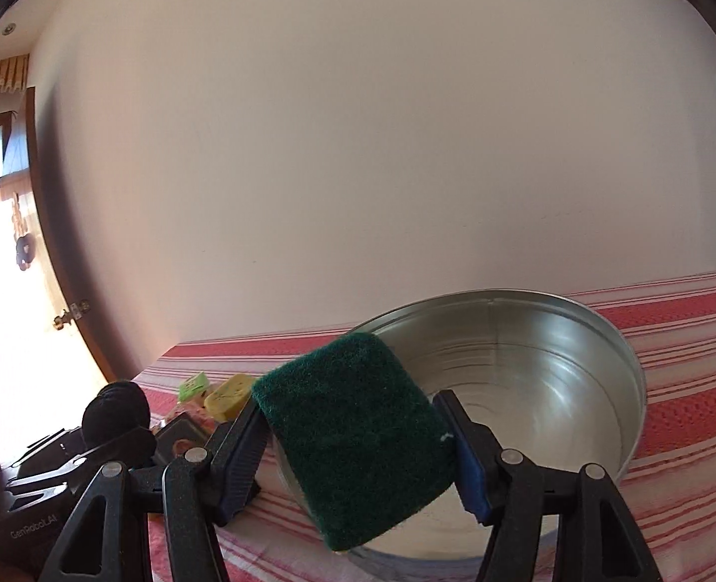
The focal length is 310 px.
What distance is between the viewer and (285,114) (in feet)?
1.10

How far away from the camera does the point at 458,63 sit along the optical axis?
25.2 cm

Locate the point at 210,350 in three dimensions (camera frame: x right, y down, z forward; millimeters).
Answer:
(-237, 93, 452)

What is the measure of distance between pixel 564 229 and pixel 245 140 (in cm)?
41.2

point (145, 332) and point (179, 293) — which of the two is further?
point (145, 332)

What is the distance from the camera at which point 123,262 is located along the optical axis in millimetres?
583

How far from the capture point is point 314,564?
0.12 metres

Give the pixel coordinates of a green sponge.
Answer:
(355,434)

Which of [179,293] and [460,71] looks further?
[179,293]

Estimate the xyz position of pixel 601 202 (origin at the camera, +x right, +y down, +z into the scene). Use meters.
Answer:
(0.270, -0.105, 0.253)

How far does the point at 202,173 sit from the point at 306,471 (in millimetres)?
469

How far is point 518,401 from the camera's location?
0.621ft

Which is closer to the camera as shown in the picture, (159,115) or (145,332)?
(159,115)

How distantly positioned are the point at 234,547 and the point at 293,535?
0.04 m

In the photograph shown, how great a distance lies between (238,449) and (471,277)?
0.33m

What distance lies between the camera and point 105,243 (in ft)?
1.94

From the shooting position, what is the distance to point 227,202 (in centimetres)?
41.8

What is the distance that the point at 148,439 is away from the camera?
121mm
